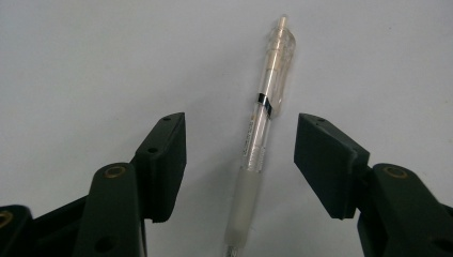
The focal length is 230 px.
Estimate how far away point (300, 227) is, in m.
0.12
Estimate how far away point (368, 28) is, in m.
0.14
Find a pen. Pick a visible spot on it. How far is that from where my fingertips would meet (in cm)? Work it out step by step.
Where the fingertips would meet: pixel (247, 132), depth ≈ 11.2 cm
Pen: pixel (282, 42), depth ≈ 13.8 cm
Forward = object depth - fingertip depth = 13.8 - 11.2 = 2.6 cm
Right of the fingertips ≈ 2.3 cm
Down from the fingertips ≈ -5.3 cm
Total distance = √(forward² + right² + down²) = √(2.6² + 2.3² + (-5.3)²) = 6.3 cm
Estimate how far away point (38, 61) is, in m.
0.15
